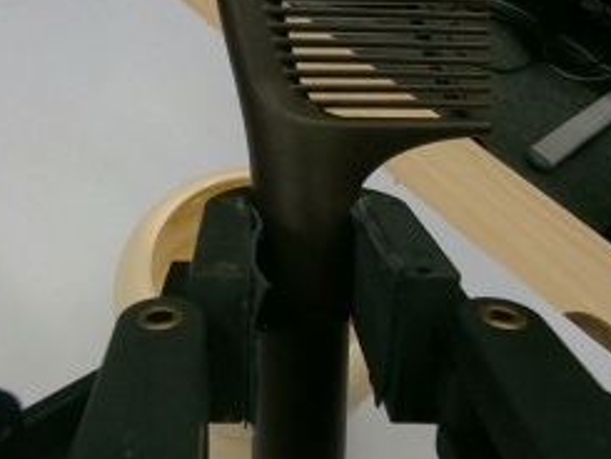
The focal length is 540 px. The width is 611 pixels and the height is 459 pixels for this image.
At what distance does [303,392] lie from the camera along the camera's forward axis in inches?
3.49

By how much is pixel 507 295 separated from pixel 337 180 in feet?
0.86

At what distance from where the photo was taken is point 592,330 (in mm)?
343

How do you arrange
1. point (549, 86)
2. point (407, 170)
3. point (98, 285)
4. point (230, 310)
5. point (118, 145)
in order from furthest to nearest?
point (549, 86)
point (407, 170)
point (118, 145)
point (98, 285)
point (230, 310)

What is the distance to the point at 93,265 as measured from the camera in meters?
0.28

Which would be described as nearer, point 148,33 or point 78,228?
point 78,228

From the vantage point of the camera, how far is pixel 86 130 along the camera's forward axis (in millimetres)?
334

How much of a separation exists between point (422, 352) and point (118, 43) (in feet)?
1.26

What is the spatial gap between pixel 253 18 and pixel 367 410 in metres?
0.23

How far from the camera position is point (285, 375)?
0.288 ft

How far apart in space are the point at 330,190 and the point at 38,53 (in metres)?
0.37

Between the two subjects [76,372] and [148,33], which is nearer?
[76,372]

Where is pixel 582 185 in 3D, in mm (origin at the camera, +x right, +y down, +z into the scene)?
(647, -105, 1334)

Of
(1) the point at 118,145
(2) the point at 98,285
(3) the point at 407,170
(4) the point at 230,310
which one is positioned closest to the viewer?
(4) the point at 230,310

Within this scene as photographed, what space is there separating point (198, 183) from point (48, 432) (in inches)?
5.82

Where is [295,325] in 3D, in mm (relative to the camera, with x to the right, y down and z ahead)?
(-2, 15, 86)

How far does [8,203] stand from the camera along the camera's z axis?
29.3 centimetres

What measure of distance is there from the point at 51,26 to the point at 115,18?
0.160ft

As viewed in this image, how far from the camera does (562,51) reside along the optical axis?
1.64 metres

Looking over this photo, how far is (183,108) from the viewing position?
0.36 metres

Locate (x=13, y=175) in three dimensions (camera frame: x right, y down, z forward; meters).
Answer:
(-0.173, -0.031, 0.305)

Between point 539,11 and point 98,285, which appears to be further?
point 539,11

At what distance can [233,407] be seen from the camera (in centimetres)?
7.3
